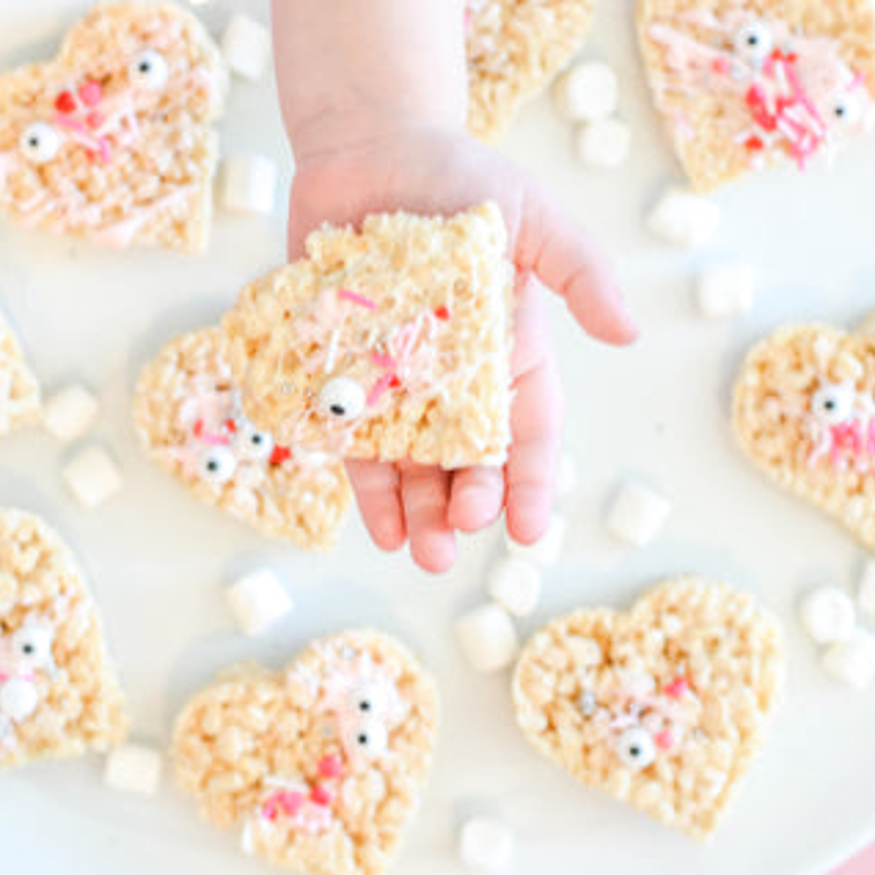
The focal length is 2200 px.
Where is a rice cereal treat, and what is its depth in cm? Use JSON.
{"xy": [386, 342], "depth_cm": 51.0}
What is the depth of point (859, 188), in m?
0.644
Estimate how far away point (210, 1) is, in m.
0.635
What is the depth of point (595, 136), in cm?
63.7
